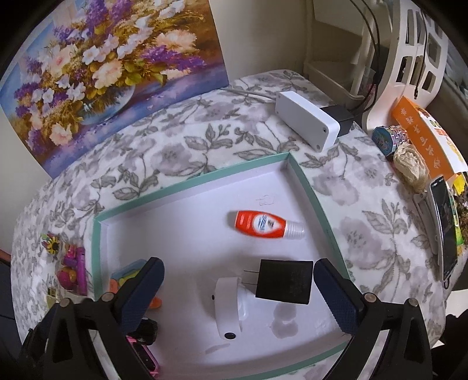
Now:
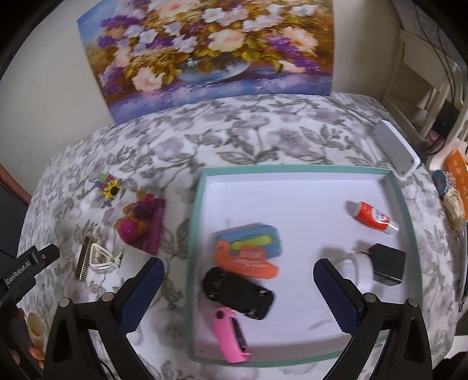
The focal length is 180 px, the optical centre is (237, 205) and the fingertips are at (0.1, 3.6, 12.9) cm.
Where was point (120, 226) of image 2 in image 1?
[59, 277]
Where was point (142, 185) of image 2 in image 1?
[70, 237]
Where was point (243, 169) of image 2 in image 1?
[125, 207]
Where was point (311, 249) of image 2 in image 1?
[189, 276]
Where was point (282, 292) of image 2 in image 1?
[166, 320]
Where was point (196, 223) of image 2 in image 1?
[96, 267]
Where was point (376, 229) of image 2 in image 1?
[268, 238]
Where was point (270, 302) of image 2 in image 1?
[154, 331]
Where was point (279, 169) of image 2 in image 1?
[154, 196]
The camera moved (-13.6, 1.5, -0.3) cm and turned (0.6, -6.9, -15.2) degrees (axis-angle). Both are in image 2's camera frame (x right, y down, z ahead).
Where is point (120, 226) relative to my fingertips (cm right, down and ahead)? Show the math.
Same point in image 1: (59, 277)
Lens distortion: too large to triangulate
Depth ≈ 20.0 cm
Right of the camera ≈ -15.2 cm
Down from the camera ≈ 2.6 cm
Offset = (right, down, depth) − fingertips = (-15.2, 2.6, 20.0) − (0.1, 3.6, 12.9) = (-15.3, -1.0, 7.1) cm
Between the fingers? no
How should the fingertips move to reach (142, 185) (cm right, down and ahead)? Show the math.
Same point in image 1: (70, 237)
Lens distortion: too large to triangulate
Depth ≈ 26.9 cm
Right of the camera ≈ -15.6 cm
Down from the camera ≈ -3.4 cm
Offset = (right, down, depth) − fingertips = (-15.6, -3.4, 26.9) − (0.1, 3.6, 12.9) = (-15.7, -7.0, 14.0) cm
Between the fingers? no
